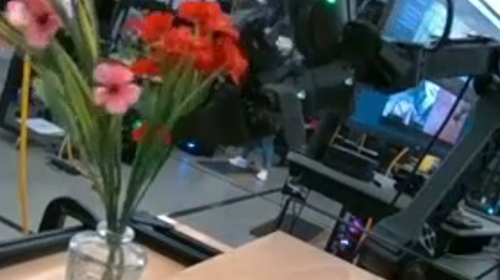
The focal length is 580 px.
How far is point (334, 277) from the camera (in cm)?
43.7
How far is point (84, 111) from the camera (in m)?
0.451
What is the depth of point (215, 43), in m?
0.484
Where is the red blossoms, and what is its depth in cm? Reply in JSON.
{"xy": [199, 47], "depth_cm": 47.5}
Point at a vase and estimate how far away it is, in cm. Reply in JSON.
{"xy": [104, 266], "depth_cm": 50.3}
